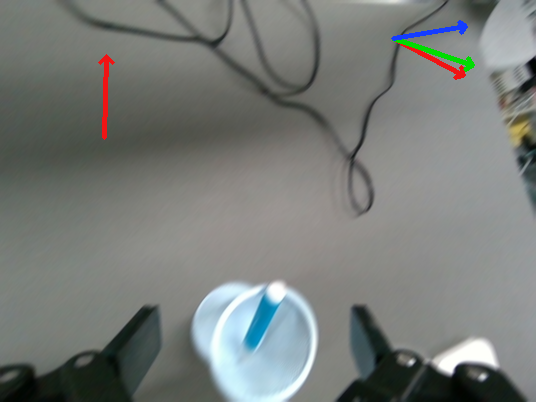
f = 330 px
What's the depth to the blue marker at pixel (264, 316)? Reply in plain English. Its depth is about 10.6 in.
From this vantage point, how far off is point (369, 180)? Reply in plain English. 17.3 in, roughly.
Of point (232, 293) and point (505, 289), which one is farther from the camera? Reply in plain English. The farther one is point (505, 289).
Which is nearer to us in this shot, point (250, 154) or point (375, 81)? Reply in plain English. It looks like point (250, 154) is nearer.
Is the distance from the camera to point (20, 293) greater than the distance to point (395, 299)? nope
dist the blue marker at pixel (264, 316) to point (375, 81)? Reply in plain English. My estimate is 14.8 in.
